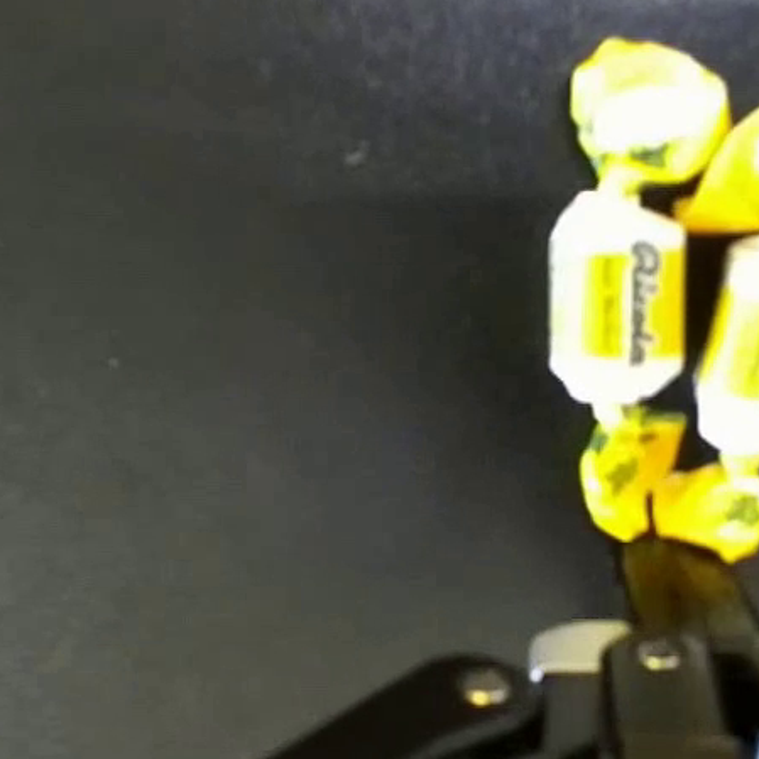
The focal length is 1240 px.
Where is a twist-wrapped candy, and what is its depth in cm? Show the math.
Position in the image: (649, 100)
Endpoints: (593, 518), (657, 46)
Span in pixels = √((657 - 593)² + (518 - 46)²) = 476 px
True span ≈ 5.9 cm
Depth = focal length × true span / span in pixels = 1240 × 5.9 / 476 = 15.4 cm
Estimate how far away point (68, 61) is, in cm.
15.1
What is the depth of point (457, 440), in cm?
16.7
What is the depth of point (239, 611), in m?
0.176
